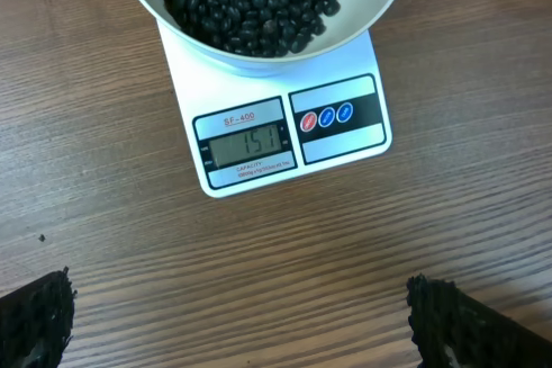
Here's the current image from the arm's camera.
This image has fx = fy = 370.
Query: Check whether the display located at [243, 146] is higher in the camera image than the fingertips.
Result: yes
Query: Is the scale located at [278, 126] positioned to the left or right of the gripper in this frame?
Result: right
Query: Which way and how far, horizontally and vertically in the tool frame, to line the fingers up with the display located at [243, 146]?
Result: 0.5 cm left, 3.4 cm down
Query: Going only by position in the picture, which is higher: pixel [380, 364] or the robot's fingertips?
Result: the robot's fingertips
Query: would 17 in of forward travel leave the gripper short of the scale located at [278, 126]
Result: no
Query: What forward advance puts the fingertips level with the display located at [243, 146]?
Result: about 17.9 cm
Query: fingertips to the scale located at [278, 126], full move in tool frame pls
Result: 2.0 cm right, 2.1 cm down, 18.6 cm forward
